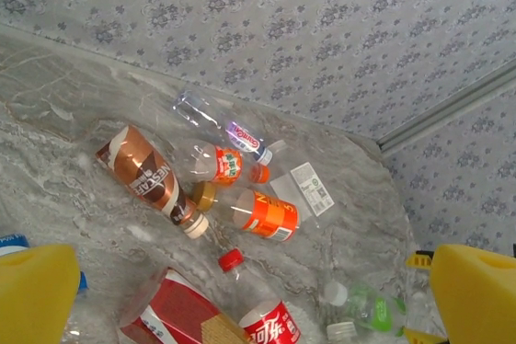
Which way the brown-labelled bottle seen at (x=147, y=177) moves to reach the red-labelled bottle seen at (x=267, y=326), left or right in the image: right.
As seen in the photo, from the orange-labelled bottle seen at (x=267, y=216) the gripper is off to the left.
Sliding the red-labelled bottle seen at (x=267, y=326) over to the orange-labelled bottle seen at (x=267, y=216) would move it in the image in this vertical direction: up.
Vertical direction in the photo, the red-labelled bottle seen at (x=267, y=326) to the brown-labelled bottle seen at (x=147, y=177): up.
